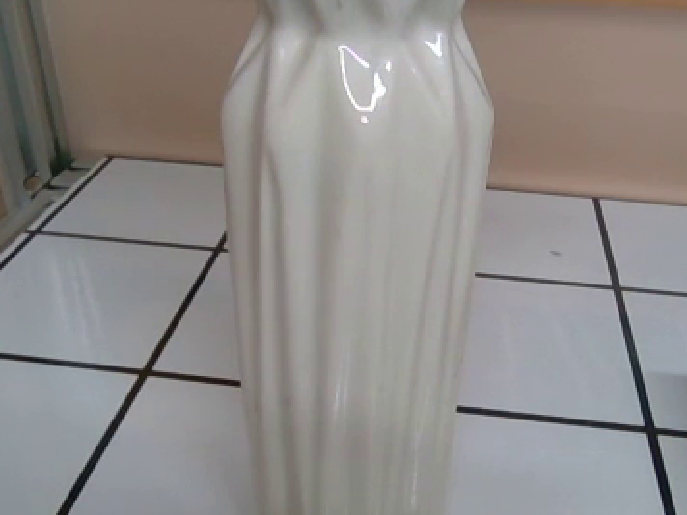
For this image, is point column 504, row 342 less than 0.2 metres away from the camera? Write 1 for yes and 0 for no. 0
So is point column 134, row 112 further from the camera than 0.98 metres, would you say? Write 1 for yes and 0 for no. 0
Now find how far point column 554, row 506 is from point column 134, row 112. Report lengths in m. 0.384
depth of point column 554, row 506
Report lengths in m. 0.249
